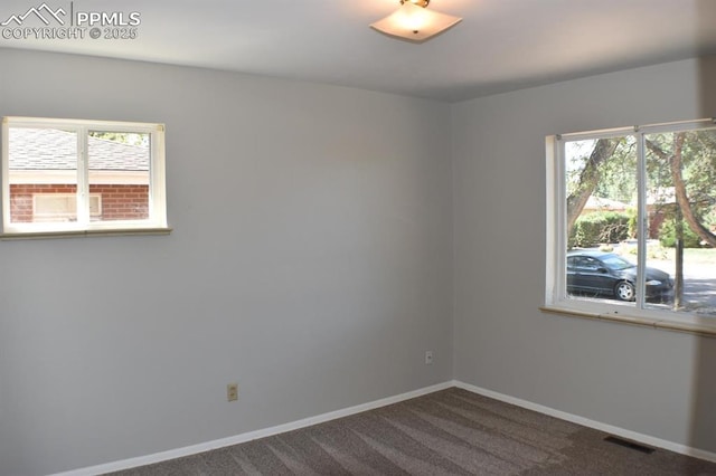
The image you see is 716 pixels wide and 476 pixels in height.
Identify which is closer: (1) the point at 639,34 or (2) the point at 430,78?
(1) the point at 639,34

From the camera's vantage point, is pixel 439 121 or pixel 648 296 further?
pixel 439 121

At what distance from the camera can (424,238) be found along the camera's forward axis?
4609 mm

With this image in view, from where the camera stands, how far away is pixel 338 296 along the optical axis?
412 cm

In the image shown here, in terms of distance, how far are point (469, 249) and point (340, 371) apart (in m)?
1.47

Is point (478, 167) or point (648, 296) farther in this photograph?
point (478, 167)

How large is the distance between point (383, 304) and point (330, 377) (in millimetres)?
688

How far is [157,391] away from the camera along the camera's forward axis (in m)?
3.38

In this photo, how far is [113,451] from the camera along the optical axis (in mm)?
3248

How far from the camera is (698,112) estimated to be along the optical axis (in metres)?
3.32

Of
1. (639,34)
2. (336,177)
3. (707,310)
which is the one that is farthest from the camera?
(336,177)

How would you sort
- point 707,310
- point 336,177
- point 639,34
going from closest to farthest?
point 639,34 < point 707,310 < point 336,177

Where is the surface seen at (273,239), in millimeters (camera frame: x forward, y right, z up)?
(3814, -570, -11)

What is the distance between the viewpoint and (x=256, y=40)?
2924mm

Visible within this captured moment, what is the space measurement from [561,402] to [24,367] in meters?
3.44

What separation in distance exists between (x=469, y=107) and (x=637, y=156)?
4.62 feet

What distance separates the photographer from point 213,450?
3.53 metres

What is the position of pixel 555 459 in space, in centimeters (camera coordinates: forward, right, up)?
(337, 118, -132)

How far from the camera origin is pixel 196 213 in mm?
3500

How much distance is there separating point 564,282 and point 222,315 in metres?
2.44

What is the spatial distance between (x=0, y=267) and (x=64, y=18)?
1.33 meters

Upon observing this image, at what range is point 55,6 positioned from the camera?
7.89 ft

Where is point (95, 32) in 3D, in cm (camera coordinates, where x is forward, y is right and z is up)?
(279, -129, 101)
